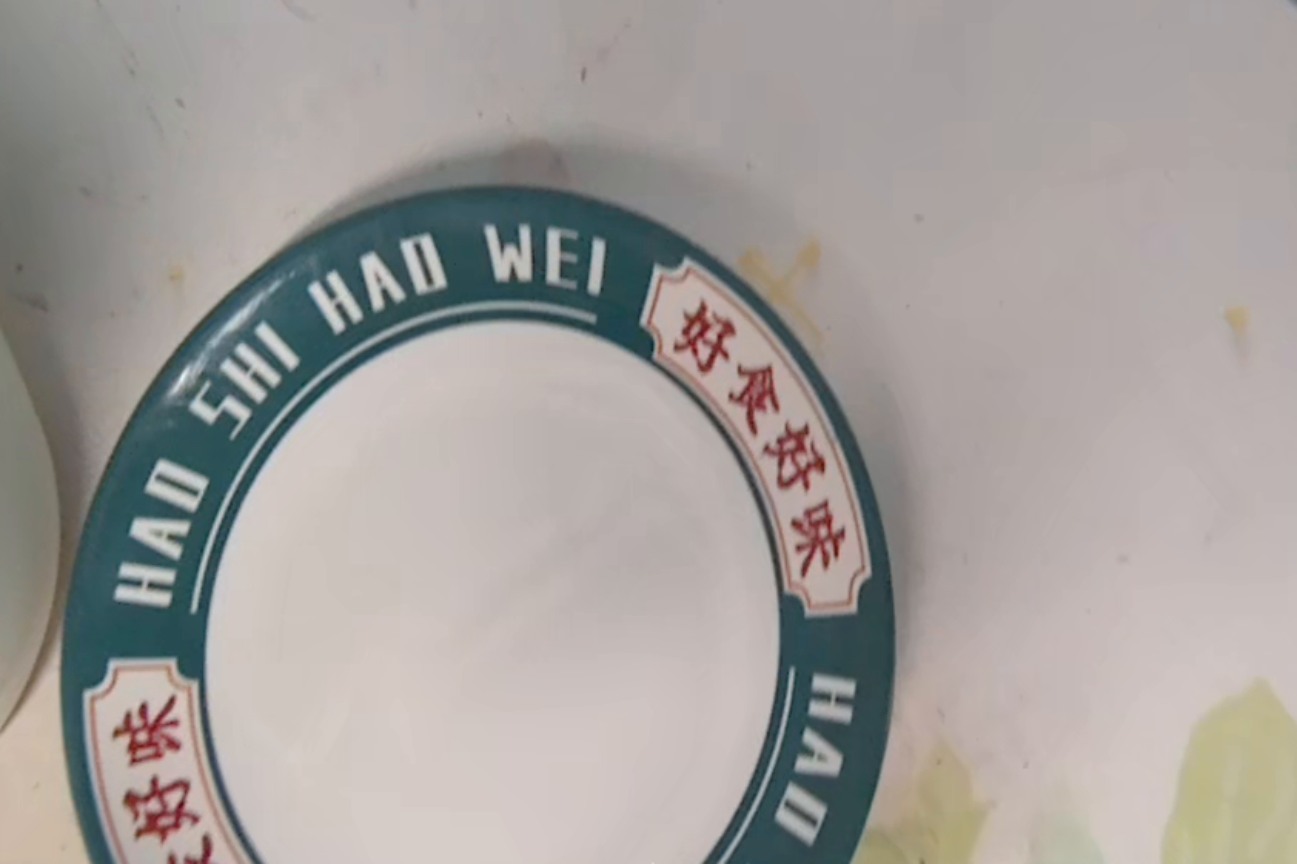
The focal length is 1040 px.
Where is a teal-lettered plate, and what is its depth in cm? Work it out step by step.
Location: (481, 622)
Edge pixels: (63, 664), (892, 664)
Apparent size = 892 - 63 = 829 px
Physical size: about 18.1 cm
Distance from the camera = focal length * physical size / apparent size = 1040 * 18.1 / 829 = 22.7 cm
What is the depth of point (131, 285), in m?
0.257
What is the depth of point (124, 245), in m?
0.259
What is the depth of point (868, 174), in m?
0.235
